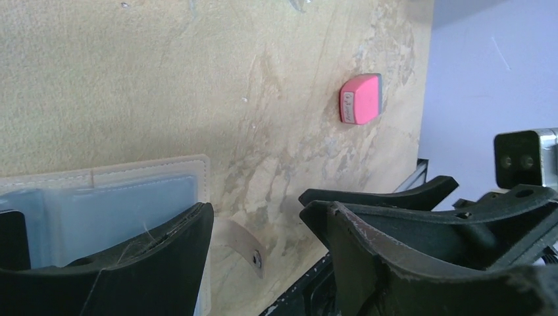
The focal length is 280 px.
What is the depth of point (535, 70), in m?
0.397
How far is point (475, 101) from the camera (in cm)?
45.3
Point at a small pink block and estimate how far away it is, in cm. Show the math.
Pixel: (361, 90)
Edge pixels: (360, 75), (360, 124)
Size in the image = 124 - 75 = 49 px
True size ≈ 4.6 cm
Depth = focal length × true size / size in the image = 280 × 4.6 / 49 = 26.3 cm
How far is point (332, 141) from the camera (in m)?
0.275
